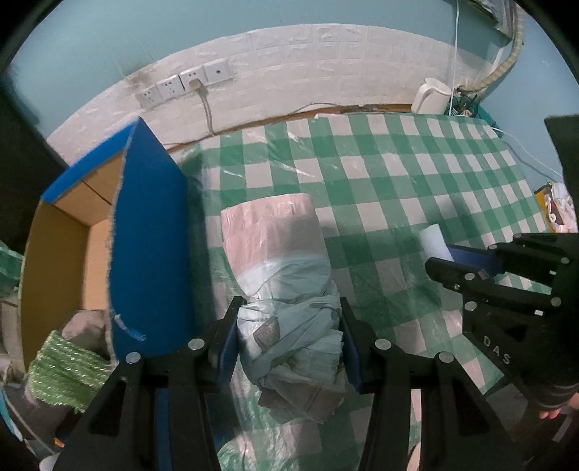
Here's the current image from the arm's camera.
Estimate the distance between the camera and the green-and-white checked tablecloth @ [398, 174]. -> ~25.2 cm
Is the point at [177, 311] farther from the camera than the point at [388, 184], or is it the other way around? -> the point at [388, 184]
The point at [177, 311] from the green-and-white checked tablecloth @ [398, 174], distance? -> ~28.8 cm
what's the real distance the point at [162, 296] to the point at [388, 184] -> ~26.4 cm
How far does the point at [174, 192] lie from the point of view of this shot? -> ~20.5 cm
